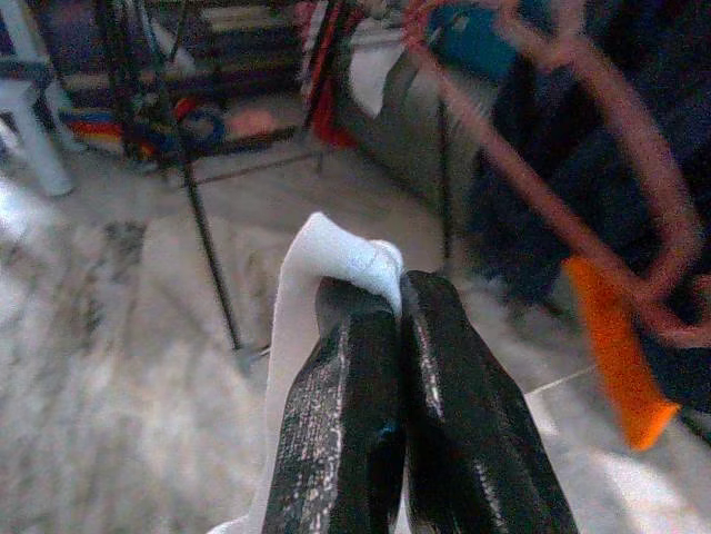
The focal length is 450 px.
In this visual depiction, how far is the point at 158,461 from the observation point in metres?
0.733

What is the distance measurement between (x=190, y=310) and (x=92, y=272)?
257 millimetres

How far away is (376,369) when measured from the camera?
0.211ft

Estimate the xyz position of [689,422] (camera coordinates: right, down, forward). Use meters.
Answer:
(0.648, 0.303, 0.867)

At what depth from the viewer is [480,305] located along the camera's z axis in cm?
103.6

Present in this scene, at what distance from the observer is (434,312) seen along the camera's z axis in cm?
7.5

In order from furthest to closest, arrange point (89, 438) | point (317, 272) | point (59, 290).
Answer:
point (59, 290), point (89, 438), point (317, 272)

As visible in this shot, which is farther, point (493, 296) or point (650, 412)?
point (493, 296)

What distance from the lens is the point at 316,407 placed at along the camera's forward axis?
0.202 feet

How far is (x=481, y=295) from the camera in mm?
1061

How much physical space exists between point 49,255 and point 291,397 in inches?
46.55

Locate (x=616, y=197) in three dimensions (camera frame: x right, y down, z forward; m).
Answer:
(0.212, -0.056, 0.365)

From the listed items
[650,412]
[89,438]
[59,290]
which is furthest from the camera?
[59,290]

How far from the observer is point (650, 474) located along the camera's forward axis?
0.798 metres

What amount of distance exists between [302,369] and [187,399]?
0.826 m

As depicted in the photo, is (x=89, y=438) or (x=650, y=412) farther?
(x=89, y=438)

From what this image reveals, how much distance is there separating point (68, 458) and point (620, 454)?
954 millimetres

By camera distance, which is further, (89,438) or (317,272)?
(89,438)

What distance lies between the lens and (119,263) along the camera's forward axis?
1.027 metres

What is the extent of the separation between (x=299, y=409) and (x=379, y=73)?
3.844ft

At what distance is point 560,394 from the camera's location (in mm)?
887

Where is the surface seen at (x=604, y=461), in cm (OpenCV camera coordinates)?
(45.0, 35.1, 80.5)

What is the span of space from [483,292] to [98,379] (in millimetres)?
827
